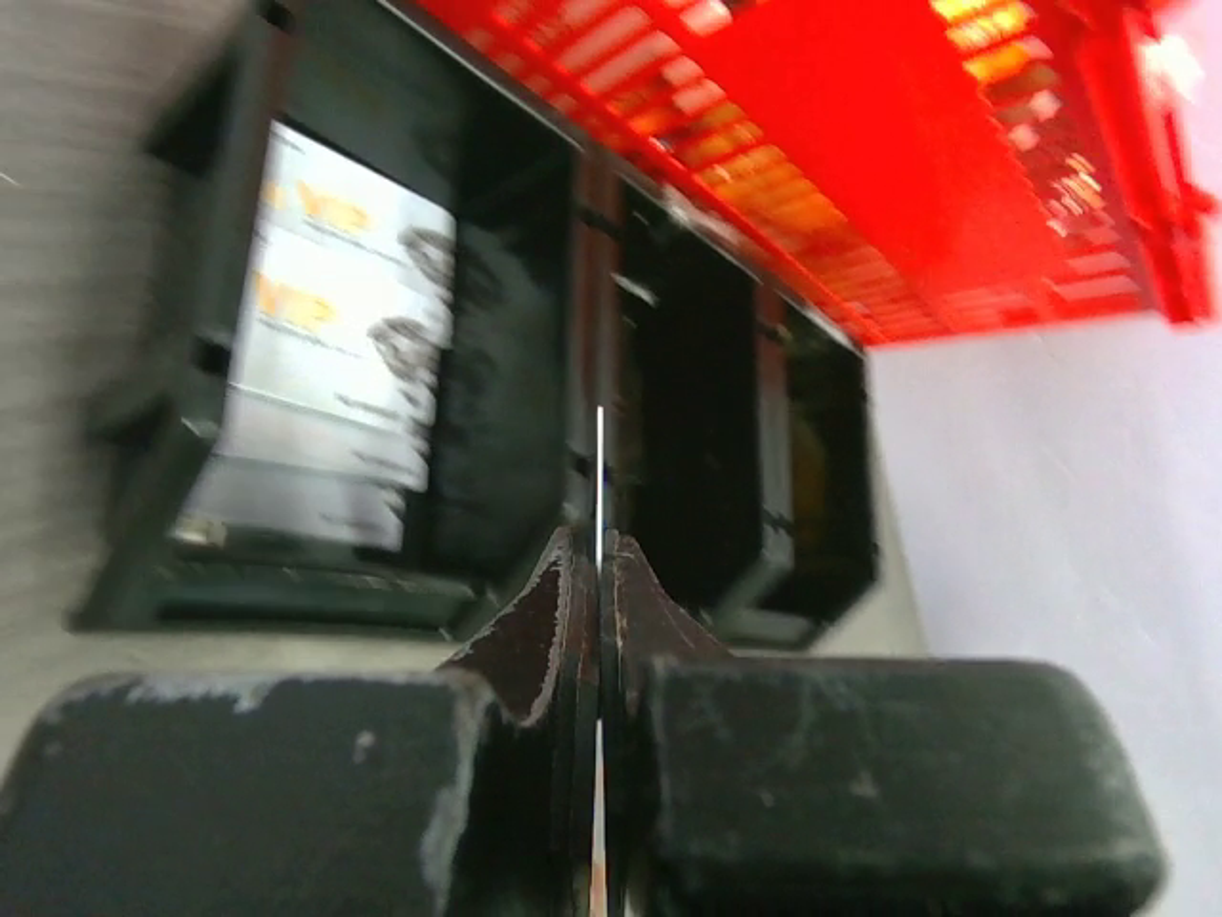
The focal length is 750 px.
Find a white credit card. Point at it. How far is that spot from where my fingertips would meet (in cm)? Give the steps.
Where the fingertips would meet: pixel (596, 554), depth ≈ 14.9 cm
White credit card: pixel (249, 495), depth ≈ 22.6 cm
Forward = object depth - fingertip depth = 22.6 - 14.9 = 7.7 cm
Right of the fingertips ≈ -10.7 cm
Down from the fingertips ≈ -0.8 cm
Distance = √(forward² + right² + down²) = √(7.7² + (-10.7)² + (-0.8)²) = 13.2 cm
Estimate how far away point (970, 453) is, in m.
0.64
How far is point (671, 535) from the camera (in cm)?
34.7
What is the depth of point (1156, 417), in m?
0.55
